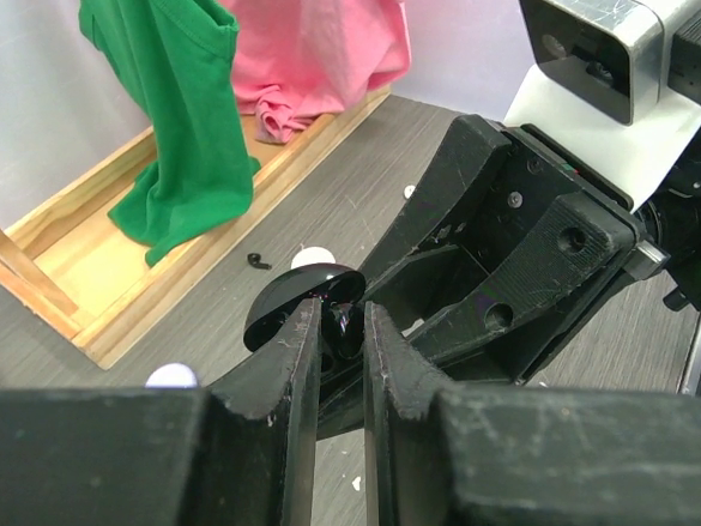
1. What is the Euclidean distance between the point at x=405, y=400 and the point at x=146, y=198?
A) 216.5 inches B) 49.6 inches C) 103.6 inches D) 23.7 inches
D
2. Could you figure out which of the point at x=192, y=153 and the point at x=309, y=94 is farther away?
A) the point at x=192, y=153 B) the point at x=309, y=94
B
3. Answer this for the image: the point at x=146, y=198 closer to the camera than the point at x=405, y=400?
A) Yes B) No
B
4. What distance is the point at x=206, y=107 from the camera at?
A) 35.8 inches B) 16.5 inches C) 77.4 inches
B
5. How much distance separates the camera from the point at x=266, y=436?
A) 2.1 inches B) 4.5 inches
A
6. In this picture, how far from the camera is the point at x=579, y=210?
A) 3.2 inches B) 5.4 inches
B
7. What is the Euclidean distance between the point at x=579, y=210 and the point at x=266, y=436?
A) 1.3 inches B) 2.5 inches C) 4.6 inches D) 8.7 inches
C
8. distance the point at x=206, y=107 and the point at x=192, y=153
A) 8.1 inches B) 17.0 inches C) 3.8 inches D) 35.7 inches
C
